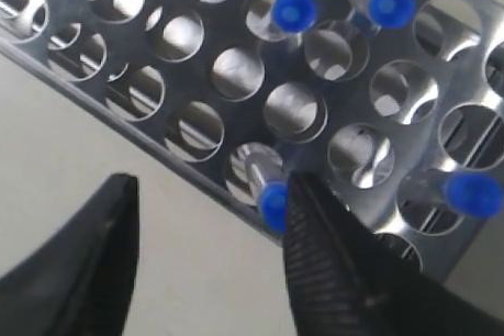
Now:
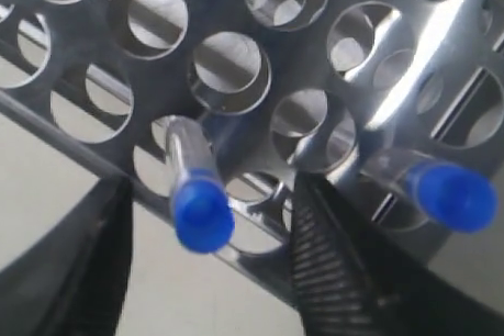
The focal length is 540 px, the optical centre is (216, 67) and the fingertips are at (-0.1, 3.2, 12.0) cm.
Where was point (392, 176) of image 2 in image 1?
[432, 192]
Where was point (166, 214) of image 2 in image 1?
[251, 219]
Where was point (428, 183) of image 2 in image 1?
[454, 187]
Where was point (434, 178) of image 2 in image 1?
[458, 183]
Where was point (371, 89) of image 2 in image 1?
[406, 126]
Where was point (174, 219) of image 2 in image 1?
[262, 222]
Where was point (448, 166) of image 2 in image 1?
[468, 174]
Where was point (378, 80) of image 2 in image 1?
[411, 121]
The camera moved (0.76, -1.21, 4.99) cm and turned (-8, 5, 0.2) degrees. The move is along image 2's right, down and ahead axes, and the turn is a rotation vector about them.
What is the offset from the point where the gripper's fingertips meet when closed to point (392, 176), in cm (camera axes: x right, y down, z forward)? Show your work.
In image 1: (432, 192)
Lens distortion: small
Corrected for the turn = (432, 192) rotated by (8, -5, -0.2) degrees = (375, 111)
Disparity in y = 111 - 176 = -65 px
Pixels from centre = 111 - 67 = 44 px
Depth = (focal length · move down - pixels from centre · move ahead) / disparity = (540 · (-1.21) - 44 · 4.99) / (-65) = (-653.4 - 219.56) / (-65) = -872.96 / (-65) = 13.4 cm
Right of the camera = (x - centre x) · depth / focal length = (392 - 216) · 13.4 / 540 = 4.4 cm
Down from the camera = (y - centre y) · depth / focal length = (176 - 67) · 13.4 / 540 = 2.7 cm
From the fingertips = (right, down, depth) - fingertips = (4.4, 2.7, 13.4) - (-0.1, 3.2, 12.0) = (4.5, -0.5, 1.4) cm
Would the fingertips close on that exact spot? maybe
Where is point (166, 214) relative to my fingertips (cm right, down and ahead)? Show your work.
In image 1: (251, 219)
Lens distortion: small
Corrected for the turn = (251, 219) rotated by (8, -5, -0.2) degrees = (204, 140)
Disparity in y = 140 - 214 = -74 px
Pixels from centre = 140 - 67 = 73 px
Depth = (focal length · move down - pixels from centre · move ahead) / disparity = (540 · (-1.21) - 73 · 4.99) / (-74) = (-653.4 - 364.27) / (-74) = -1017.67 / (-74) = 13.8 cm
Right of the camera = (x - centre x) · depth / focal length = (166 - 216) · 13.8 / 540 = -1.3 cm
Down from the camera = (y - centre y) · depth / focal length = (214 - 67) · 13.8 / 540 = 3.8 cm
From the fingertips = (right, down, depth) - fingertips = (-1.3, 3.8, 13.8) - (-0.1, 3.2, 12.0) = (-1.2, 0.6, 1.8) cm
Would the fingertips close on that exact spot? maybe
